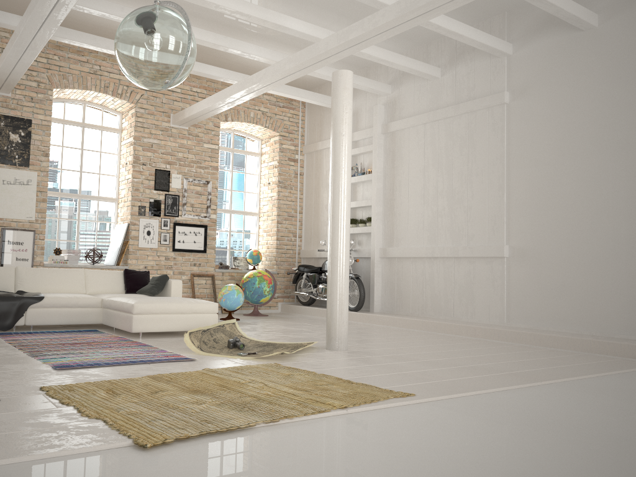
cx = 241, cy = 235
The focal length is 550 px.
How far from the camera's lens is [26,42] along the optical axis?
6682 mm

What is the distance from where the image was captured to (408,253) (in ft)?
30.6

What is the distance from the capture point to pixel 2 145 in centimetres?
867

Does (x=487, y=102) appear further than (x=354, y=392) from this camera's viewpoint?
Yes

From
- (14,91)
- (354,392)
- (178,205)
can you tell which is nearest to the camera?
(354,392)

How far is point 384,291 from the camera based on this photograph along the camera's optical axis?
9.83 metres

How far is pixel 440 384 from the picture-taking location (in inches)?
170

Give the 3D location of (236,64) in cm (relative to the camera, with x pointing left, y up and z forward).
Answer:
(10, 328, 1061)

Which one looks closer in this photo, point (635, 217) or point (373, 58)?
point (635, 217)

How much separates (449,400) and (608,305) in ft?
13.9

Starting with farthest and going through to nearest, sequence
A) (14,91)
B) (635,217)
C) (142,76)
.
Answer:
1. (14,91)
2. (635,217)
3. (142,76)

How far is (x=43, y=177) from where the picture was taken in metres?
8.99

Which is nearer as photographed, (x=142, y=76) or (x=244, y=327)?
(x=142, y=76)

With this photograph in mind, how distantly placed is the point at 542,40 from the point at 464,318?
4115 millimetres

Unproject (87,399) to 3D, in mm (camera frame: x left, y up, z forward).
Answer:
(952, -1012, 3428)

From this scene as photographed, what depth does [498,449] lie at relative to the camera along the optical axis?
2.77 metres

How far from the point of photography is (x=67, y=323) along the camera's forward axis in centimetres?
704

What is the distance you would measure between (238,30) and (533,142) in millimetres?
4822

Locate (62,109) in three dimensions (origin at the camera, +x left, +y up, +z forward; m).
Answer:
(3.20, 2.26, 9.88)

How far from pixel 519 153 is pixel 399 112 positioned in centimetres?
247

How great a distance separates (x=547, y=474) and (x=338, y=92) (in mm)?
4586

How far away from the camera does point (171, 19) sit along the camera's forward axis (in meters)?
3.21

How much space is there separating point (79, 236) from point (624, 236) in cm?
822
